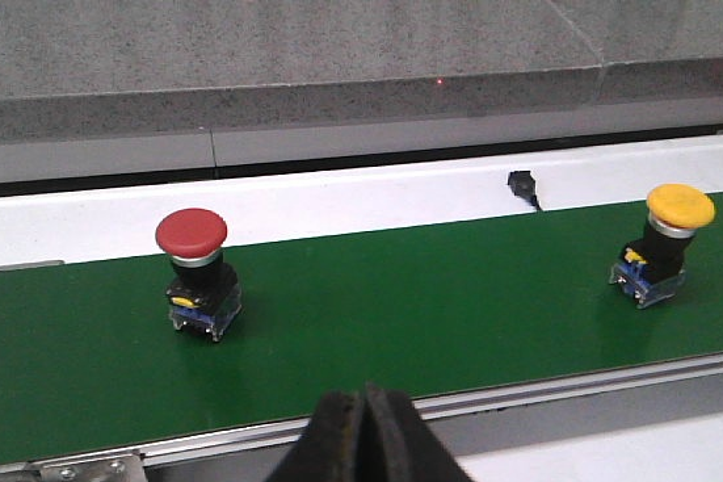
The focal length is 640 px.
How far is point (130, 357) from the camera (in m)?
0.380
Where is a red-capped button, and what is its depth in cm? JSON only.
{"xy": [192, 233], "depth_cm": 34.7}
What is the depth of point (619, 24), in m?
0.677
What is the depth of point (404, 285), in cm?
43.1
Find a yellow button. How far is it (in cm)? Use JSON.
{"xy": [679, 204], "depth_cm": 37.7}
